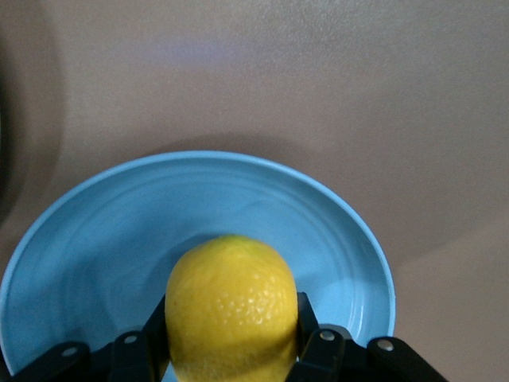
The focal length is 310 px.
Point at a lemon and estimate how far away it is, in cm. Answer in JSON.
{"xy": [231, 308], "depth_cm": 11.7}
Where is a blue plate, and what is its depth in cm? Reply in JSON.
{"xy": [89, 270], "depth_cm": 15.9}
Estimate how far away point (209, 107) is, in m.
0.142
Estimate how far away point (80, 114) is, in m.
0.139
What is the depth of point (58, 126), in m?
0.140
